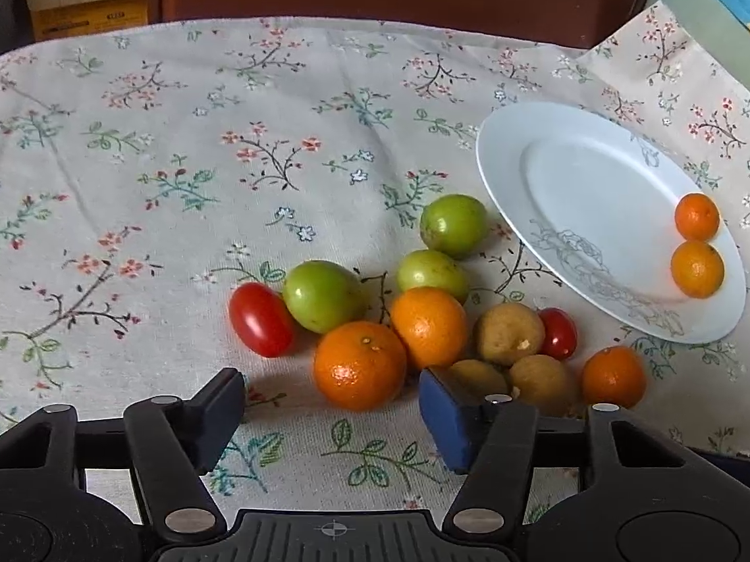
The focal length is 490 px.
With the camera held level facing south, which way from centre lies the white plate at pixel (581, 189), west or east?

west

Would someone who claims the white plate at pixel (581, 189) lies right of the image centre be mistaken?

no

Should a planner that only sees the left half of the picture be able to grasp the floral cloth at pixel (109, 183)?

yes

